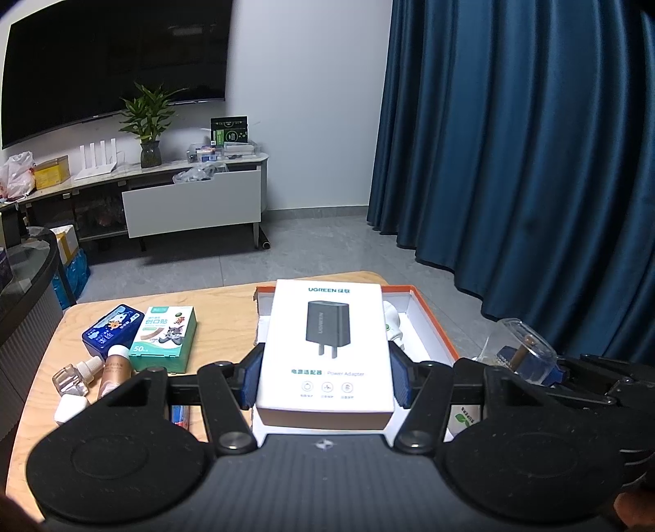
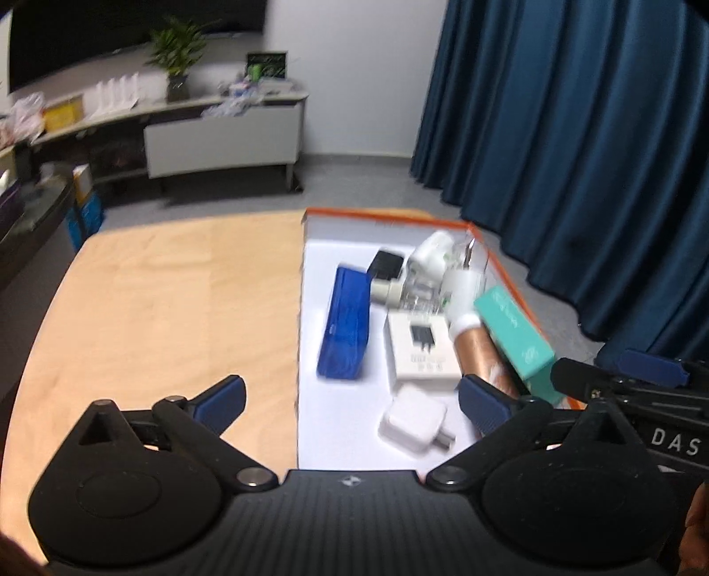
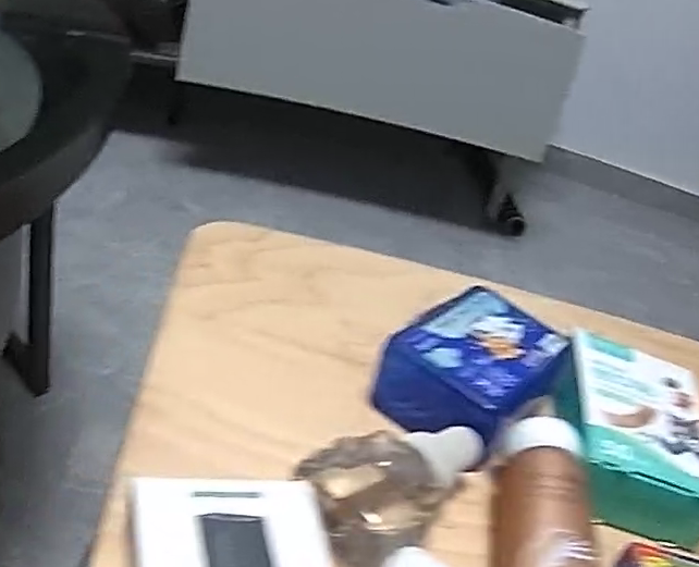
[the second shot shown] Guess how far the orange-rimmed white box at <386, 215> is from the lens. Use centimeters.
I'd say 39.1 cm.

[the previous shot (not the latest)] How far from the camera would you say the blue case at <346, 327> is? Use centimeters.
Around 25.2 cm.

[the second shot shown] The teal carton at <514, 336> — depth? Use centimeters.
24.2 cm or so.

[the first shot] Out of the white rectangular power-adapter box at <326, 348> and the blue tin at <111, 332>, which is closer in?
The white rectangular power-adapter box, it seems.

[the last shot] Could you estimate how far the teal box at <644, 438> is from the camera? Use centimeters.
Roughly 30.0 cm.

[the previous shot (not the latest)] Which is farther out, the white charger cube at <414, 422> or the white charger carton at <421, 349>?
It's the white charger carton.

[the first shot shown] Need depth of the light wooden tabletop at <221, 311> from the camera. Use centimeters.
40.0 cm or so.

